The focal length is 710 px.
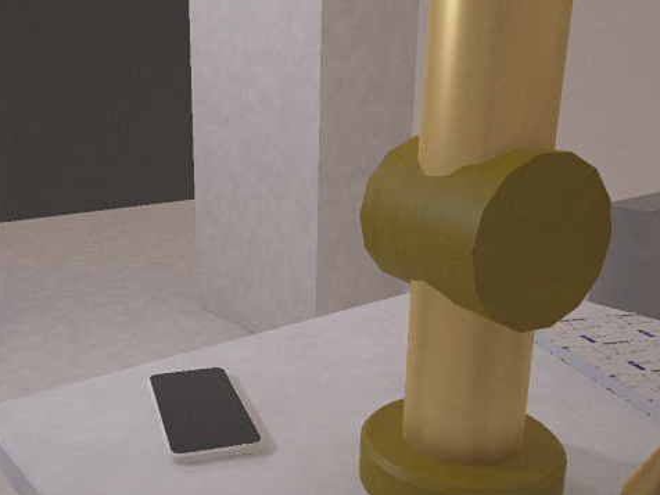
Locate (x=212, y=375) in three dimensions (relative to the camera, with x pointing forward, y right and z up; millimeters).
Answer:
(618, -104, -113)

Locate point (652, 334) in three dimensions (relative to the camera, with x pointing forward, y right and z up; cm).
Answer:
(73.5, 32.4, -8.9)

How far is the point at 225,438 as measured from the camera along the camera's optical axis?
0.510 m

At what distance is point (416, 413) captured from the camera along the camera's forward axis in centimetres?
44.8

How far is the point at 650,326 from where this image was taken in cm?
76.0

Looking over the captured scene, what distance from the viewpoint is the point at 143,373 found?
63.6 centimetres

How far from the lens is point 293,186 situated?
2423 millimetres

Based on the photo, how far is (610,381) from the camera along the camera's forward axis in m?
0.633

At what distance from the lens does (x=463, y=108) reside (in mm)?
392

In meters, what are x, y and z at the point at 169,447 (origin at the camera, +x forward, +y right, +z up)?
(0.496, -0.115, -0.143)

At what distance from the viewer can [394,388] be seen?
62.2 cm

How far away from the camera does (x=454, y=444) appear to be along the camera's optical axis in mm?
435
